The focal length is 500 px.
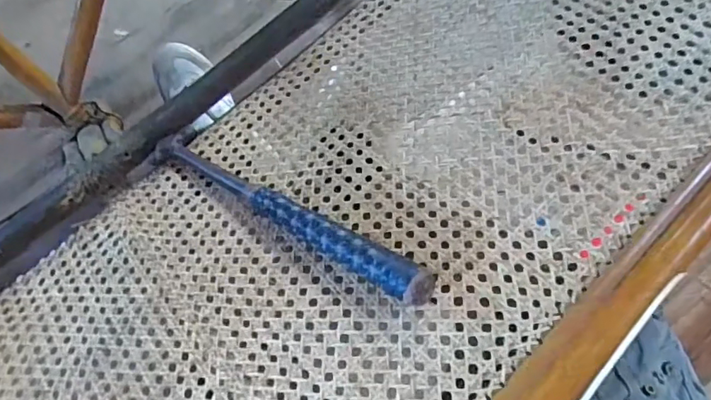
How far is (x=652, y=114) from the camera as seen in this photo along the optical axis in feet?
1.32

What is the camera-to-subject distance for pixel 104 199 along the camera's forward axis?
1.639 ft

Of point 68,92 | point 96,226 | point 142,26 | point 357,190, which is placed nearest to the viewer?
point 357,190

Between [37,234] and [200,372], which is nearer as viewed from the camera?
[200,372]

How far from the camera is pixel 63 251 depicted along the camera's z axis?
0.48 m

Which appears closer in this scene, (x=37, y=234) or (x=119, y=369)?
(x=119, y=369)

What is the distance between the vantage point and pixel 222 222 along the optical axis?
45.2 centimetres

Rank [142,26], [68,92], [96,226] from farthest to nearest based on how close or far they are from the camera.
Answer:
[142,26], [68,92], [96,226]

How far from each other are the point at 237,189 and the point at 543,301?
269 millimetres

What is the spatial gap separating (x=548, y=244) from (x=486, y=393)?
0.12 m

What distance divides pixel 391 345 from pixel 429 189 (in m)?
0.13

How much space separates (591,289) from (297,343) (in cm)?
21.7

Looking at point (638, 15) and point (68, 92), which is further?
point (68, 92)

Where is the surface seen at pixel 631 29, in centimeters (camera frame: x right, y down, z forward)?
(23.9, -14.8, 43.4)

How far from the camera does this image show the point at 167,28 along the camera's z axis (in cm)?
85.2

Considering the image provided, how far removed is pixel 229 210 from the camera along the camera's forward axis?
45.6cm

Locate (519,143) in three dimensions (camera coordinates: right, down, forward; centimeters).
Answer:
(13.6, -4.7, 41.6)

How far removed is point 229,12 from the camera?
868 millimetres

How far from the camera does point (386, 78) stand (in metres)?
0.48

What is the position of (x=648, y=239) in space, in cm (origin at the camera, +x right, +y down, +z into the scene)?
(21.3, 2.8, 36.3)

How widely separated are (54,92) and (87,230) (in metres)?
0.25

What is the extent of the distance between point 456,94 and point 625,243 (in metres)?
0.19

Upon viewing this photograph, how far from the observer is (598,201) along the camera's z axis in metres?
0.38
